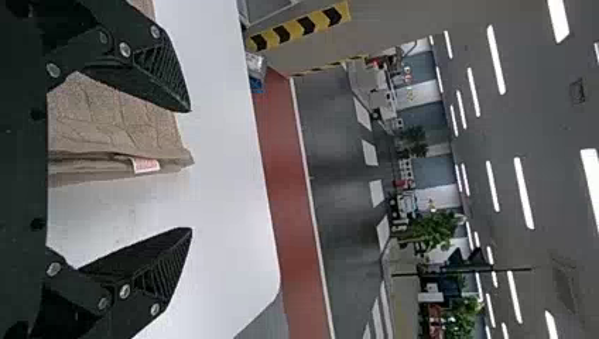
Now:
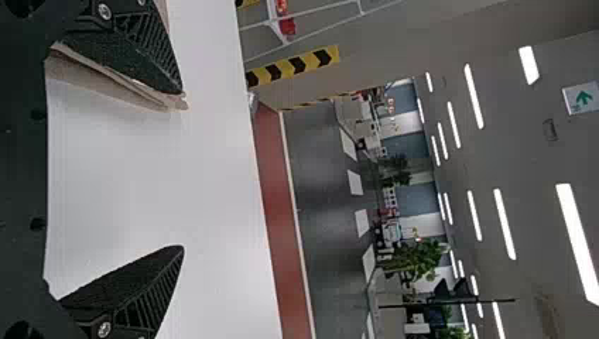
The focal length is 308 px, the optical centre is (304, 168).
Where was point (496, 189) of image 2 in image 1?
[516, 158]
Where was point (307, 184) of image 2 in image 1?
[319, 154]
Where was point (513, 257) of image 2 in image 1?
[531, 227]
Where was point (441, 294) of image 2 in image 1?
[455, 262]
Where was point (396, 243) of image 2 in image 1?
[411, 214]
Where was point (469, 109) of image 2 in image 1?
[491, 74]
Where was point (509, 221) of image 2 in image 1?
[528, 190]
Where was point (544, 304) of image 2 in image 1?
[561, 272]
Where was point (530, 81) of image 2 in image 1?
[559, 38]
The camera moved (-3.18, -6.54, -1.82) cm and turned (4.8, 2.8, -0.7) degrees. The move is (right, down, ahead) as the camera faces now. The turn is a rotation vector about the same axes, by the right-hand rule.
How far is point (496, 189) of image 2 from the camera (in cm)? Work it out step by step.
Match in image 1: (516, 158)
Lens distortion: small
With the camera's turn undone = (516, 158) rotated by (-4.8, -2.8, 0.7) degrees = (495, 186)
Disparity in y = 186 - 189 = -3 px, too small to triangulate
Depth by eye ≈ 560.8 cm
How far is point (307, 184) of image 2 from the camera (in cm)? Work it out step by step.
Match in image 1: (319, 154)
Lens distortion: small
With the camera's turn undone = (319, 154) rotated by (-4.8, -2.8, 0.7) degrees = (304, 180)
Disparity in y = 180 - 184 = -4 px, too small to triangulate
Depth by eye ≈ 379.7 cm
